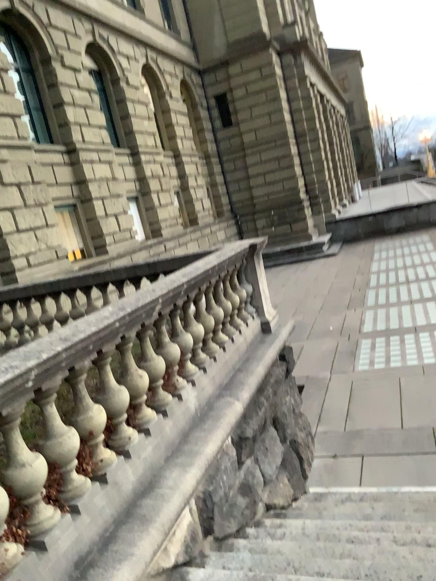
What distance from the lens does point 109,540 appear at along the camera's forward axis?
2.48 m

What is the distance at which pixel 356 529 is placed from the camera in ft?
11.4

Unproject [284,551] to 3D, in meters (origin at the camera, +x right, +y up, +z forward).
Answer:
(0.44, -1.74, 3.13)

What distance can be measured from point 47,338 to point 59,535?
36.9 inches

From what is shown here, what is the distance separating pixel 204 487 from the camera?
324 cm

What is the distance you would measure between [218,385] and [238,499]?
3.02ft

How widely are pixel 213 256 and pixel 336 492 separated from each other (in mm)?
2595

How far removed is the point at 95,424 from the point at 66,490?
39cm

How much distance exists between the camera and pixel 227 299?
4875 millimetres

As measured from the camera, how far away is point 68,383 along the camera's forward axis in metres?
2.58

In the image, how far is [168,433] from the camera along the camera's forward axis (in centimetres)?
329

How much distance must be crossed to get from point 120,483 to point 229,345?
7.12ft

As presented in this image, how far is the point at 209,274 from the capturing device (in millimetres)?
4348

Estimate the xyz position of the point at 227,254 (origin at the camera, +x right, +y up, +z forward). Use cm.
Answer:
(10, 30, 475)

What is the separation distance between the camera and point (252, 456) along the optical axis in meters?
4.03

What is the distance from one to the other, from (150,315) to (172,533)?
1.38 meters

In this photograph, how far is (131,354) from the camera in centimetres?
318

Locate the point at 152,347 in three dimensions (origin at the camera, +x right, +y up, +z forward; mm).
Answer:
(-464, -452, 3451)
